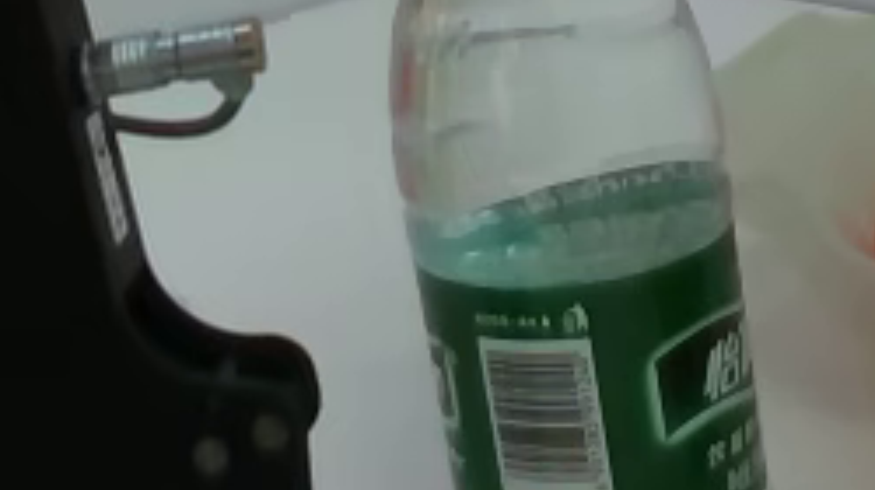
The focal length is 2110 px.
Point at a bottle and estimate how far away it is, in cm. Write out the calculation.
Position in the image: (565, 183)
Edge pixels: (411, 227), (725, 175)
Size in pixels = √((725 − 411)² + (227 − 175)²) = 318 px
Real size ≈ 5.7 cm
Depth = focal length × real size ÷ size in pixels = 2110 × 5.7 ÷ 318 = 37.8 cm
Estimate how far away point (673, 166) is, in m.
0.374
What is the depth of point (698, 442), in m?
0.382
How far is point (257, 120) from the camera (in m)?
0.816
